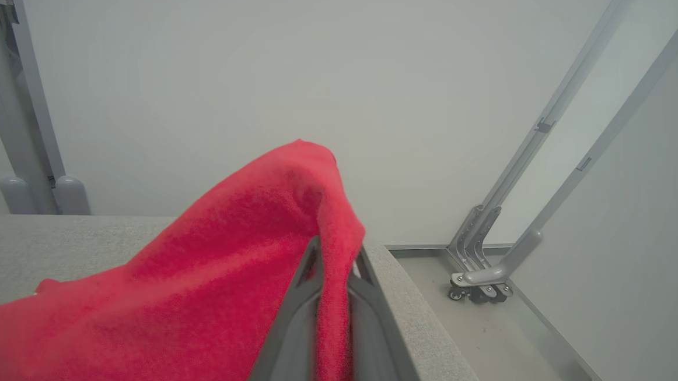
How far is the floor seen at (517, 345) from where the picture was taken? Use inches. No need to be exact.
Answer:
28 inches
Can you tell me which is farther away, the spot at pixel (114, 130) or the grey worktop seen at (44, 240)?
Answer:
The spot at pixel (114, 130)
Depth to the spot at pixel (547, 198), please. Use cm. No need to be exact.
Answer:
73 centimetres
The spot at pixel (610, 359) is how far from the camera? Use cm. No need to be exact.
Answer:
55 centimetres
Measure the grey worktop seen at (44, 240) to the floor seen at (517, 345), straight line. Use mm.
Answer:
934 millimetres
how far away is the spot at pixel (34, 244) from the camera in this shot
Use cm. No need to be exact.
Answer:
20 centimetres
